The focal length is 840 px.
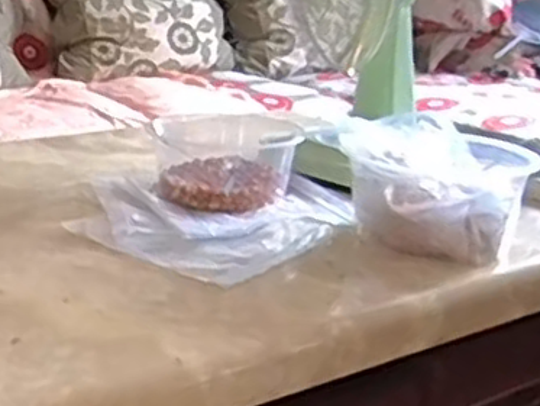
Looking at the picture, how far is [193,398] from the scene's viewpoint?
79.5 cm

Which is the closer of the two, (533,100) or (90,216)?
(90,216)

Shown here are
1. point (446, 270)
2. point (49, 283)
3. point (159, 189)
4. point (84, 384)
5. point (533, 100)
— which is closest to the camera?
point (84, 384)

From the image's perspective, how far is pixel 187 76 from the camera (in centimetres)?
274.2

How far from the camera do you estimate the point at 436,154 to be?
43.86 inches

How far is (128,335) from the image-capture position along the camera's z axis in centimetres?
82.0

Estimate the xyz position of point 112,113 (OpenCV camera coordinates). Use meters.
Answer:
(-0.432, -0.243, 2.276)

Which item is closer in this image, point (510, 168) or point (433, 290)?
point (433, 290)

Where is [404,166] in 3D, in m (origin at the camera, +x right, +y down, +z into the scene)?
(0.162, -0.049, 1.106)

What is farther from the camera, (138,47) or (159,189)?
(138,47)

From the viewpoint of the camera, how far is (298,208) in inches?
48.39

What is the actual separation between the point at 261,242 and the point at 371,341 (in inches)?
9.20

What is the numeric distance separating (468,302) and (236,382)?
1.127ft

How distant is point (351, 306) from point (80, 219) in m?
0.392

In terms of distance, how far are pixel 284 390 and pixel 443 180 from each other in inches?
15.36

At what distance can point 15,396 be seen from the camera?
27.66 inches

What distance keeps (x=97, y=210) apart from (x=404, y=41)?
635mm

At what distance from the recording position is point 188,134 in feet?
5.182

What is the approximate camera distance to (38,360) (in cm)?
76.0

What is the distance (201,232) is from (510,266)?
375 millimetres

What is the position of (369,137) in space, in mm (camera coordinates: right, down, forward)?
(121, -85, 1101)

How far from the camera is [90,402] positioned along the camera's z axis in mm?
725

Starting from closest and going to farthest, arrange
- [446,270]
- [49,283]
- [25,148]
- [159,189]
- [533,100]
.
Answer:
[49,283] < [446,270] < [159,189] < [25,148] < [533,100]
